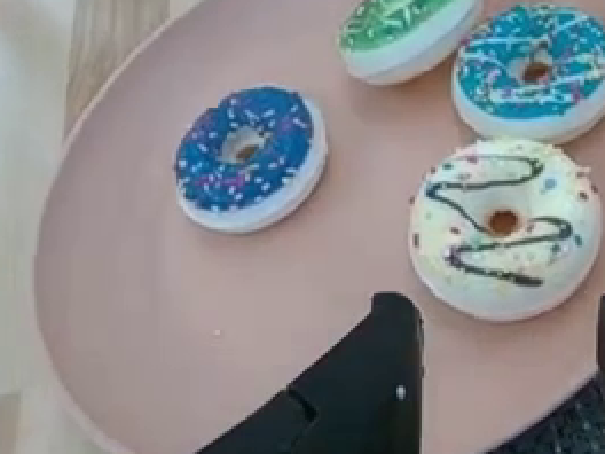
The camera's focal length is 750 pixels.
The spot at [10, 28] is how far from the camera? Answer in a sentence.
The distance between the camera and the spot at [10, 28] comes out to 37 centimetres.
Let me know the depth of the spot at [372, 347]. Use a full sentence.
From where the picture was taken, the spot at [372, 347] is about 9 centimetres away.
Would you say the spot at [266, 118] or the spot at [585, 319] is farther from the camera? Use a full sentence.
Of the spot at [266, 118] and the spot at [585, 319], the one with the larger depth is the spot at [266, 118].
Give me the range from the camera to the spot at [331, 416]. Use a full sentence.
The spot at [331, 416] lies at roughly 7 centimetres from the camera.
I'd like the distance from the camera to the spot at [546, 333]. Tell me briefly.
The camera depth at the spot at [546, 333] is 17 centimetres.
What's the z-distance of the spot at [468, 3] from the camera? Tell me briefly.
The depth of the spot at [468, 3] is 22 centimetres.
So how far is the spot at [266, 118] from the spot at [468, 3]? Use a full sentence.
The 3D distance between the spot at [266, 118] and the spot at [468, 3] comes to 7 centimetres.
how far the spot at [546, 333] from the spot at [10, 28]
Use a full sentence.
The vector from the spot at [546, 333] to the spot at [10, 28] has a length of 30 centimetres.
